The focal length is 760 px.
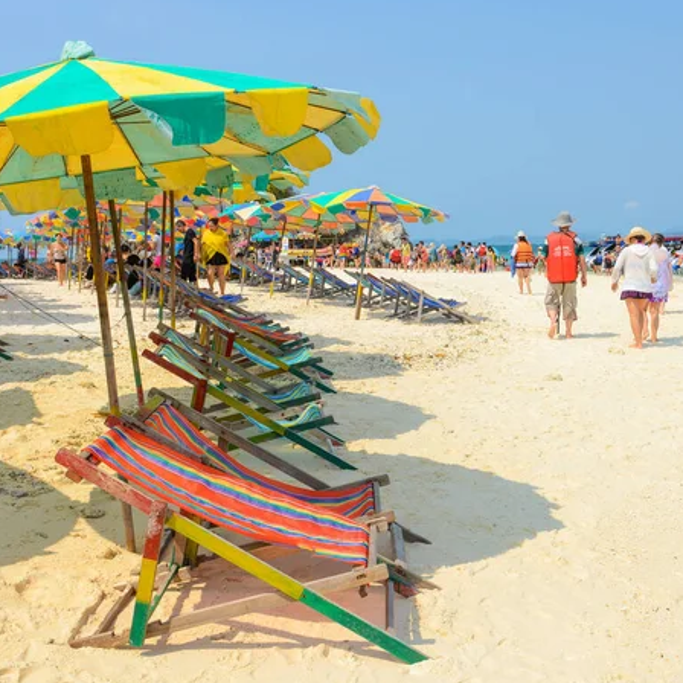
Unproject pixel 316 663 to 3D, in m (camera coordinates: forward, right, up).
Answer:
(2.61, -0.09, -1.13)

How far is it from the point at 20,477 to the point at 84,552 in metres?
1.08

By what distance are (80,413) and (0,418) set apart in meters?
0.57

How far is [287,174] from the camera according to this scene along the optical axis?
9605mm

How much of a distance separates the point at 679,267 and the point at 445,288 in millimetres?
16493

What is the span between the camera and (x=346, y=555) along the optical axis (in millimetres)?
2861

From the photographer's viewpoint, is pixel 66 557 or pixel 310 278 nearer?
pixel 66 557

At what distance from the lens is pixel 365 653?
2.69 m

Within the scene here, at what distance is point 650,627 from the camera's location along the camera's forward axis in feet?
9.64

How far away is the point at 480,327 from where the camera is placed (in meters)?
11.8

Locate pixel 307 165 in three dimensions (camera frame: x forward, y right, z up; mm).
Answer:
(4228, -193, 979)

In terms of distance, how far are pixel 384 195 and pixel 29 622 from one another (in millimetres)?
10251

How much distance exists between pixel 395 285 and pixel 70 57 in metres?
10.3

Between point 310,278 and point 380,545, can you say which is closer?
point 380,545

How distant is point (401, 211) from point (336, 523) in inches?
405

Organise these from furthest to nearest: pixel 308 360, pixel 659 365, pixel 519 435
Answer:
pixel 659 365 → pixel 308 360 → pixel 519 435

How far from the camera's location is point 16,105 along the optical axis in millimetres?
2655

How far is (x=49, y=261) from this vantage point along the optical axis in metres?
32.3

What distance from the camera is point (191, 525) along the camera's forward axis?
2611 mm

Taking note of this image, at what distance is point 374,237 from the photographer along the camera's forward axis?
151 feet

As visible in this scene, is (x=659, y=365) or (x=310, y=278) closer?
(x=659, y=365)

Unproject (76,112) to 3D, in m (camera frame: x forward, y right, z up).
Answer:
(2.61, -0.92, 0.80)

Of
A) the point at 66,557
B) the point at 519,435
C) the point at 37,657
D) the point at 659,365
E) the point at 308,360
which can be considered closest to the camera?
the point at 37,657
